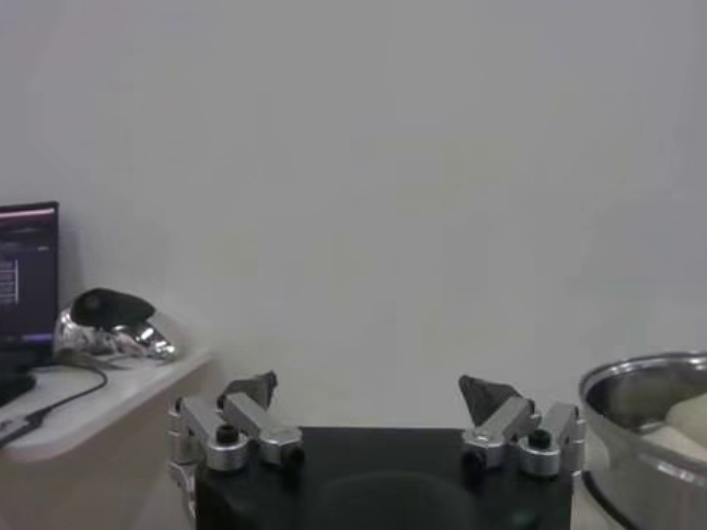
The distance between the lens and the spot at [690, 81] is 64cm.
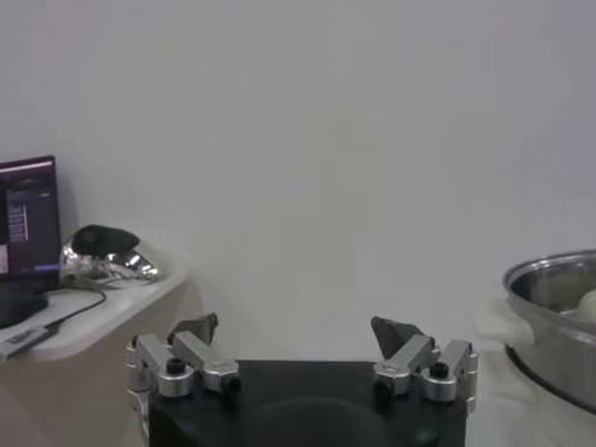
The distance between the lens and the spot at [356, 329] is 75cm.
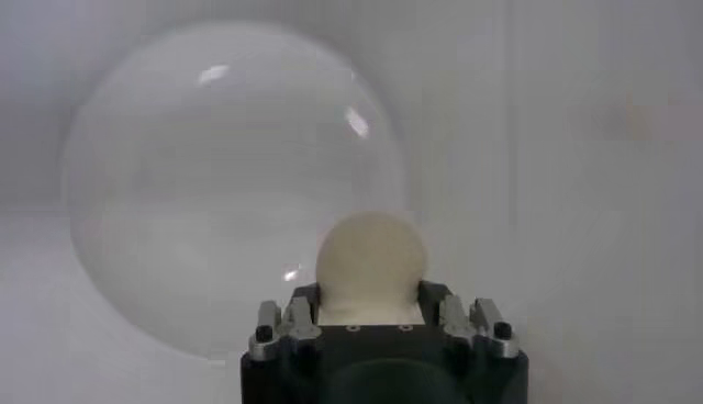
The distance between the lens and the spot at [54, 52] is 30cm.
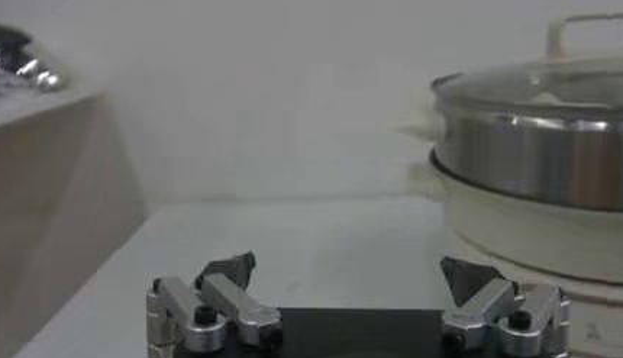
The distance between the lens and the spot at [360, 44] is 73cm.
